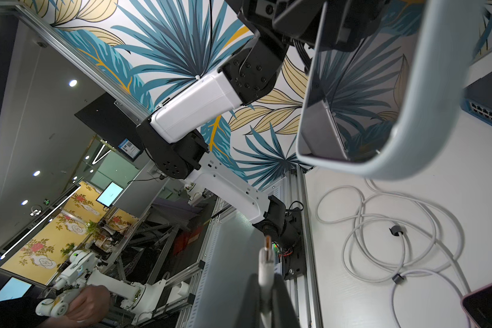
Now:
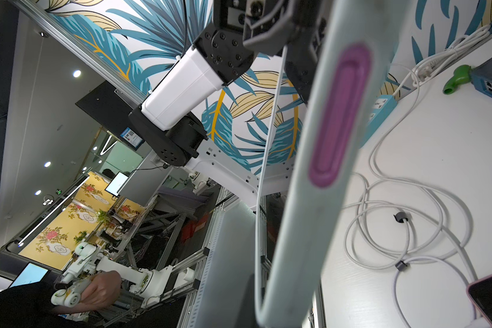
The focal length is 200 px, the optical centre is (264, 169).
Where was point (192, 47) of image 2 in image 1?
moved
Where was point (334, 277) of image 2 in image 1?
[332, 291]
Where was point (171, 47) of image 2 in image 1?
[172, 62]
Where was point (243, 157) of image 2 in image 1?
[241, 169]
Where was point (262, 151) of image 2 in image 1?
[260, 164]
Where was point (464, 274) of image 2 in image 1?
[457, 286]
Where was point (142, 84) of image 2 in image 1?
[143, 97]
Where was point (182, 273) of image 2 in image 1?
[176, 287]
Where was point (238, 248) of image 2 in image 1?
[235, 261]
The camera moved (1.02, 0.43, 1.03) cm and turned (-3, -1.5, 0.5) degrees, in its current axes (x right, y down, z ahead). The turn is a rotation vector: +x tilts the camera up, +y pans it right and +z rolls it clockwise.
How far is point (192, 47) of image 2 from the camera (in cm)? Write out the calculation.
Match in image 1: it moved, so can't triangulate
Depth by eye ≈ 26.1 cm
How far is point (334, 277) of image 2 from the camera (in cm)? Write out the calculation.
Match in image 1: (332, 291)
Lens distortion: small, but non-square pixels can throw off triangulation
Depth by eye ≈ 41.6 cm
